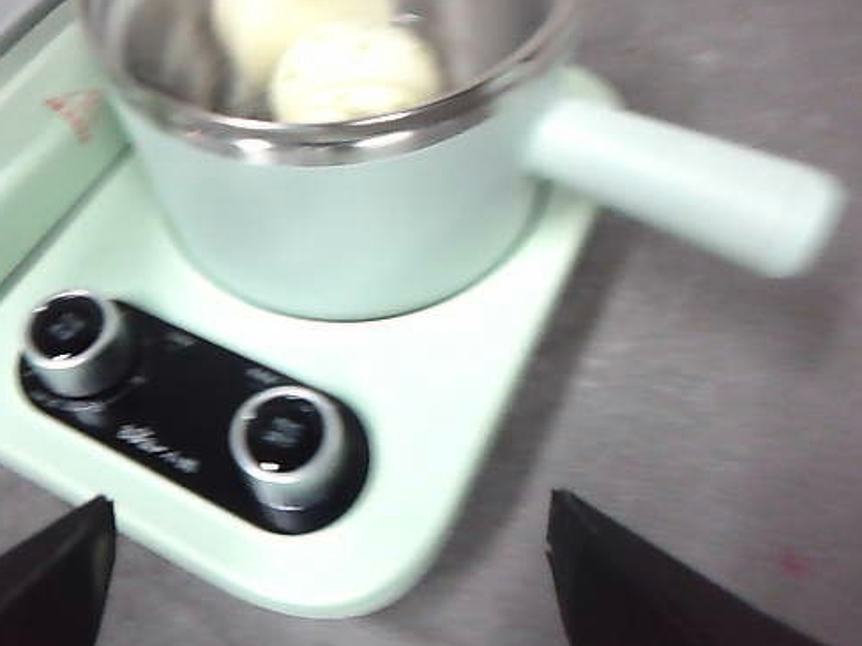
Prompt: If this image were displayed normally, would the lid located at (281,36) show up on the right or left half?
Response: Left

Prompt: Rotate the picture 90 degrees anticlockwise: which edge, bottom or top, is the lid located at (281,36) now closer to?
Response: Bottom

